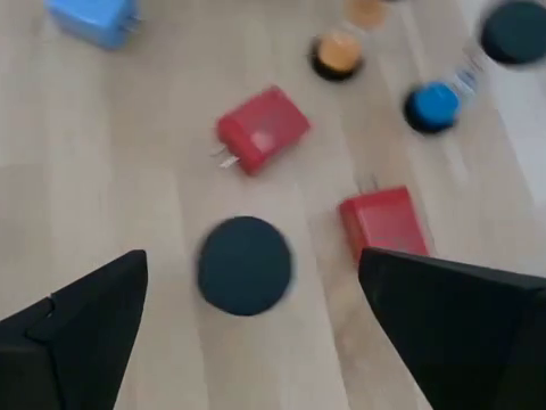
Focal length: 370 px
**Question:** how far ahead of the gripper tips is the dark-capped sand timer at x=243, y=265 along its axis
In mm, please.
**Answer:** 55

